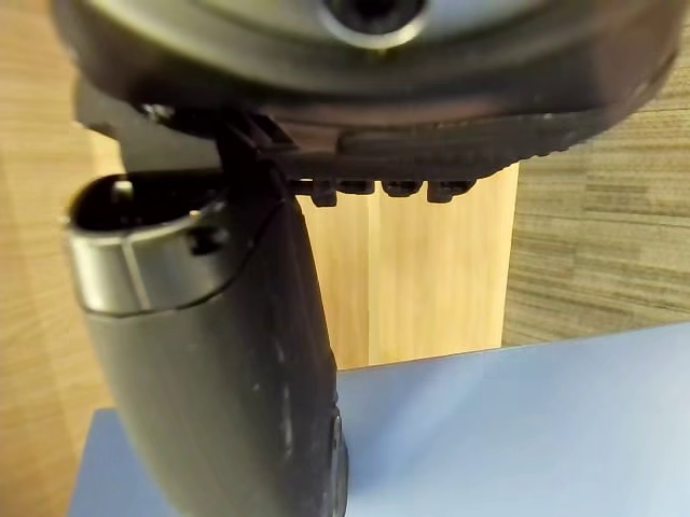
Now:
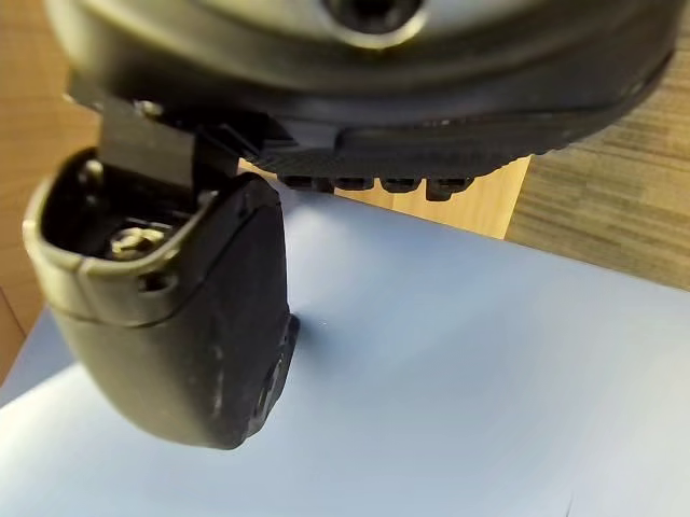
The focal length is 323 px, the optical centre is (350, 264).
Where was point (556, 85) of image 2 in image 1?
on the gripper
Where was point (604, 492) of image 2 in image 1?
out of view
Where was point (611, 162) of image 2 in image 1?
[597, 227]
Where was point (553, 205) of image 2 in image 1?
[547, 277]
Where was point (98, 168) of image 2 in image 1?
on the gripper
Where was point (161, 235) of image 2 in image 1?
moved
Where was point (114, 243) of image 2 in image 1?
moved
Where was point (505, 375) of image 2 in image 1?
out of view
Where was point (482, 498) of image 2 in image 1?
out of view
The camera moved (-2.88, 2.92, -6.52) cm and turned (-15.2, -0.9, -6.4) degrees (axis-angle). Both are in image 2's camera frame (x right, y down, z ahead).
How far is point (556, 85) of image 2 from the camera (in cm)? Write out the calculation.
Match in image 1: it moves with the camera, so can't triangulate
Depth by eye: about 4.6 cm
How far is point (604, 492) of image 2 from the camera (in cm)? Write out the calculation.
Match in image 1: out of view, so can't triangulate
Depth by eye: about 8.0 cm
